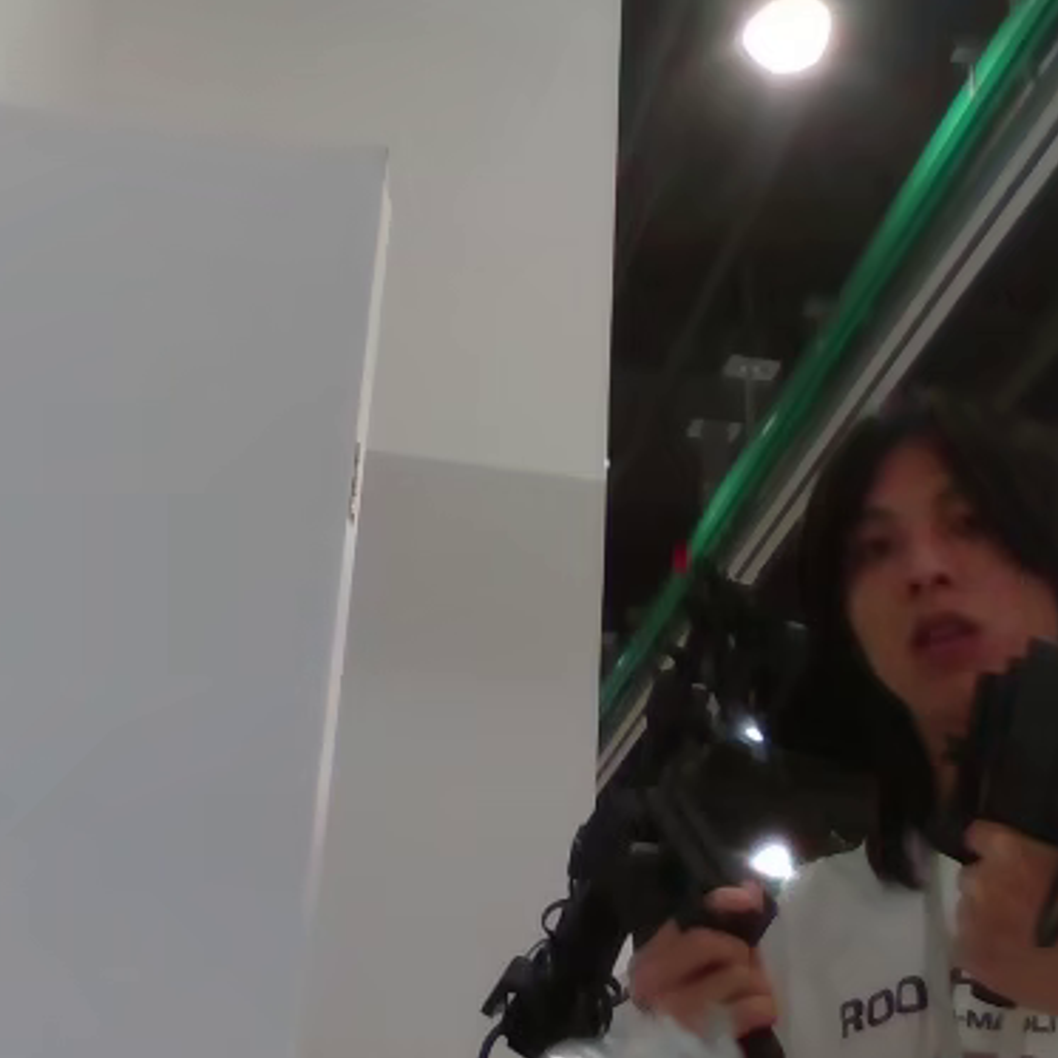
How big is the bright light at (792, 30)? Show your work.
Physical size ≈ 18.0 cm
Edges: (759, 64), (821, 2)
Apparent size = √((821 − 759)² + (64 − 2)²) = 88 px
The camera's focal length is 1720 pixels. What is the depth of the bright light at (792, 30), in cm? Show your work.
Depth = focal length × physical size ÷ apparent size = 1720 × 18.0 ÷ 88 = 351.8 cm
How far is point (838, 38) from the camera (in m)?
3.975
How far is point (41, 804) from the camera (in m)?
0.792
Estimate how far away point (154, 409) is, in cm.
89.9
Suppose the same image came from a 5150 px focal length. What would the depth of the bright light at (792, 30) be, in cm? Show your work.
Depth = focal length × physical size ÷ apparent size = 5150 × 18.0 ÷ 88 = 1053.4 cm
